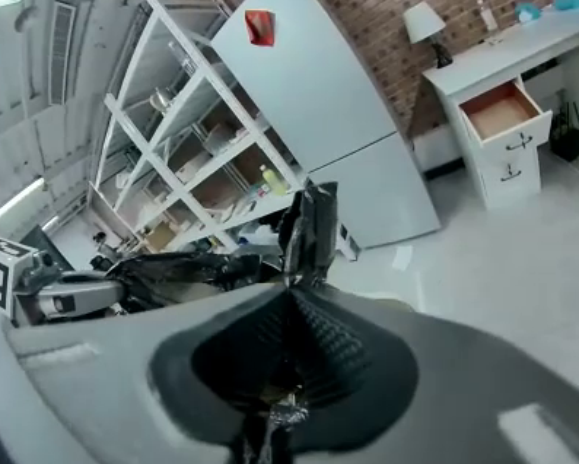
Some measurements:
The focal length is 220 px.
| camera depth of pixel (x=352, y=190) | 1.154 m |
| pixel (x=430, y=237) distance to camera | 1.209 m |
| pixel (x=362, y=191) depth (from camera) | 1.141 m |
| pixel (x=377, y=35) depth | 0.965 m |
